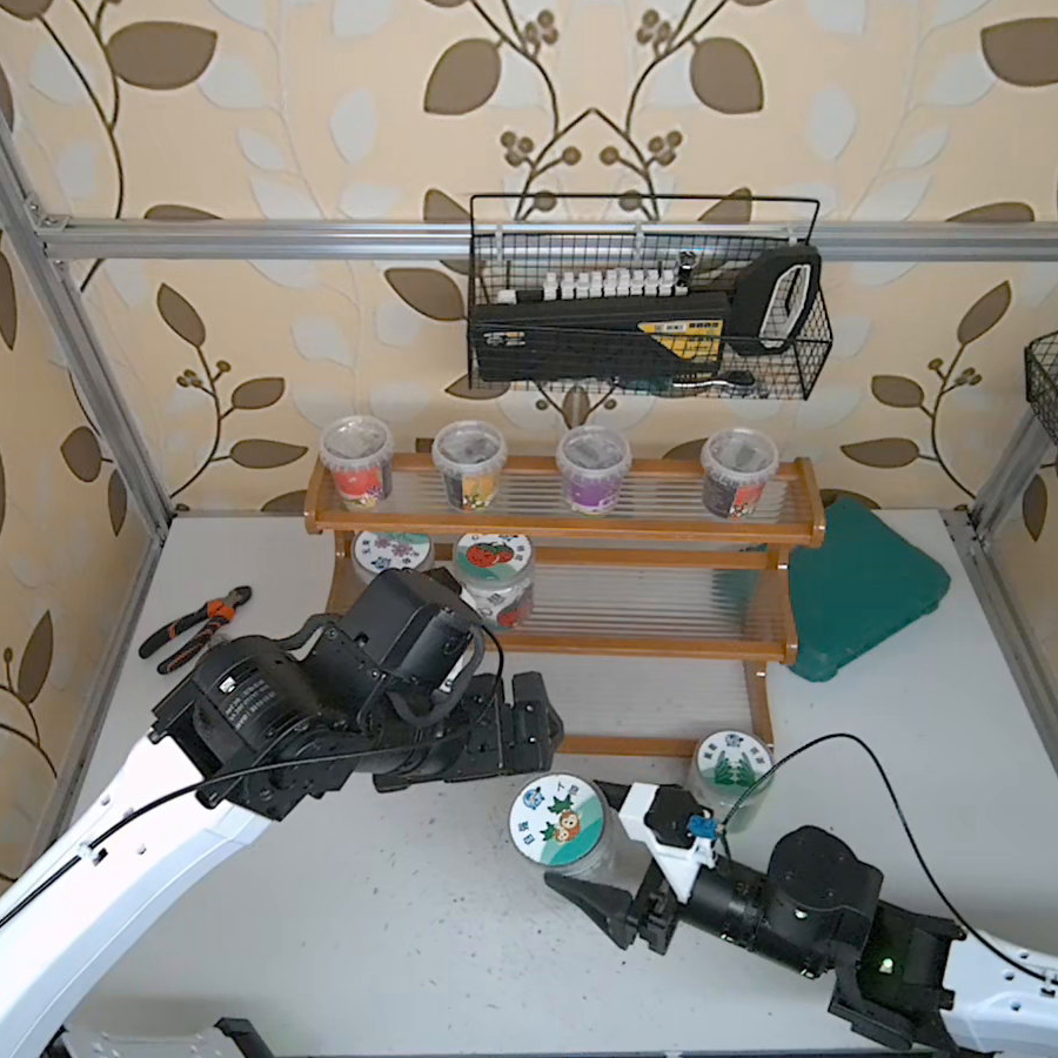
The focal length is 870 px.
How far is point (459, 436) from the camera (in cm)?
81.8
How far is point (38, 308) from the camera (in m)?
0.98
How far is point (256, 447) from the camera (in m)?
1.17
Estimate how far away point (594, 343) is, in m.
0.85
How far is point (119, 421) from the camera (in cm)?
112.4
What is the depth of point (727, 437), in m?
0.81
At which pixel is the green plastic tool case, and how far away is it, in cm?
(855, 587), 76.4 cm
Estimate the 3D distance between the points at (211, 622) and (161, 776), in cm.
72.6
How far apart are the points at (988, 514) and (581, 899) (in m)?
0.90
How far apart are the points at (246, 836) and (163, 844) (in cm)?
3.7
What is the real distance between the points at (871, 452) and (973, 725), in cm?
39.0
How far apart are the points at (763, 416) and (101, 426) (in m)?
0.86
